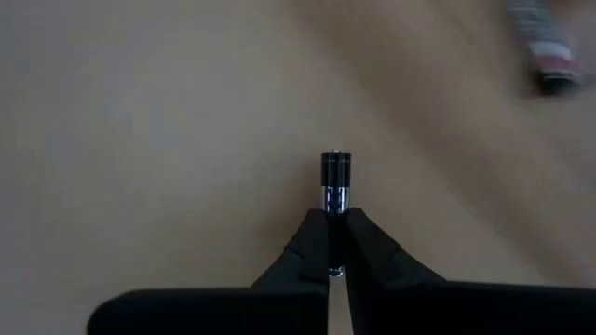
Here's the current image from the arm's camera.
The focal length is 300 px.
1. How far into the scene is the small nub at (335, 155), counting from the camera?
~10.1 centimeters
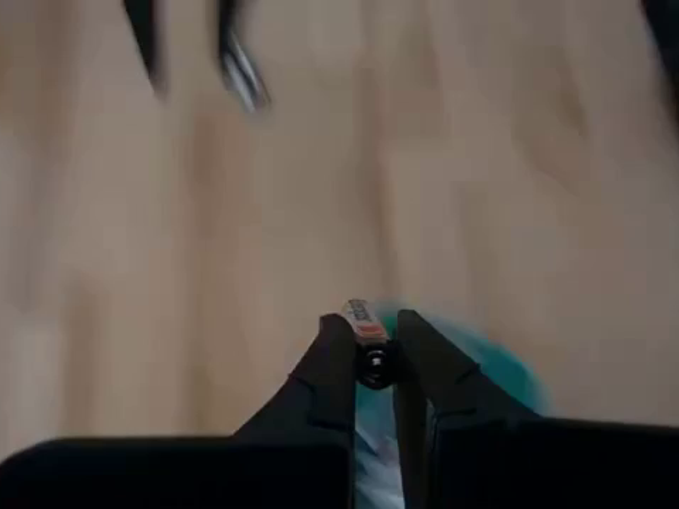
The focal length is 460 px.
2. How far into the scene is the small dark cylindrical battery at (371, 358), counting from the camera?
~8.7 centimeters
